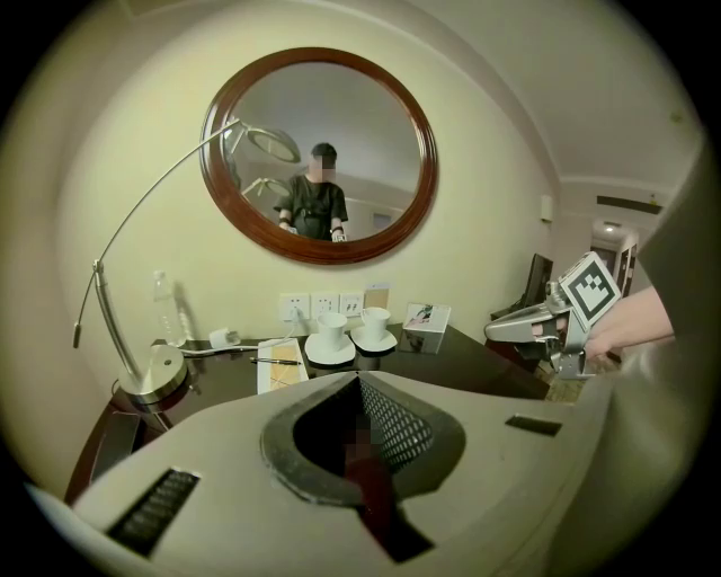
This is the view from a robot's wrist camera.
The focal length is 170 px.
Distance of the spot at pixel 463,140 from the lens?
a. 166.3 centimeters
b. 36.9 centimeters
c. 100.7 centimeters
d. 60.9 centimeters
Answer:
d. 60.9 centimeters
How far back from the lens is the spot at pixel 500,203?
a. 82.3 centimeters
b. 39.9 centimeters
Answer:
a. 82.3 centimeters
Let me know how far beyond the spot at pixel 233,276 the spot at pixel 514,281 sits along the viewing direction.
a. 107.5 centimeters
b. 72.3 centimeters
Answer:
b. 72.3 centimeters
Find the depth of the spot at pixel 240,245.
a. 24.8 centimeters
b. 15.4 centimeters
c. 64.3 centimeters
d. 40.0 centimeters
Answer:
d. 40.0 centimeters
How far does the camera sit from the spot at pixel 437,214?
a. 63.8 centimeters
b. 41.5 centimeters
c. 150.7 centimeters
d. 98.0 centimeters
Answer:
a. 63.8 centimeters
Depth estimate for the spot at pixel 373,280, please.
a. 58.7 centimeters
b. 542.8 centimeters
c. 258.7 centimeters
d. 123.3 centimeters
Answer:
a. 58.7 centimeters
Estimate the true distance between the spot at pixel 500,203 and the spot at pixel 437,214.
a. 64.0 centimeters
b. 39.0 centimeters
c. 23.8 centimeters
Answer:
a. 64.0 centimeters
